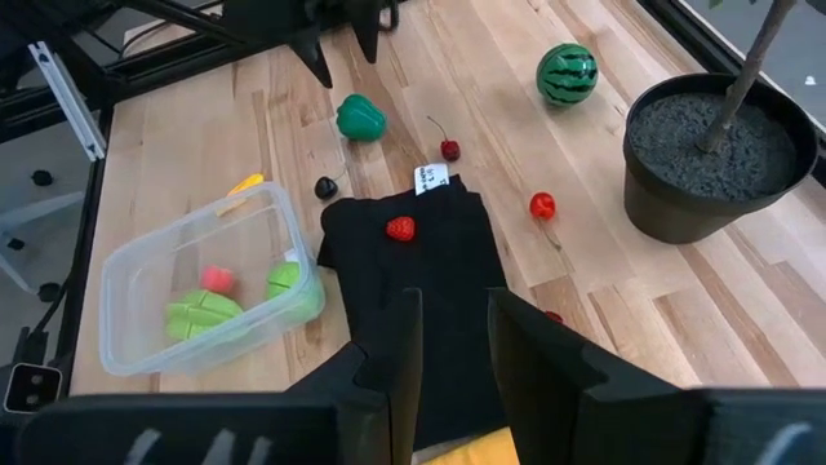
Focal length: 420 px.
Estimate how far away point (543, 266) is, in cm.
37.8
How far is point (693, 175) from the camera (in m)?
0.30
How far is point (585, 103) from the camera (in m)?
0.46
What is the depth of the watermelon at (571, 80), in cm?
43.4
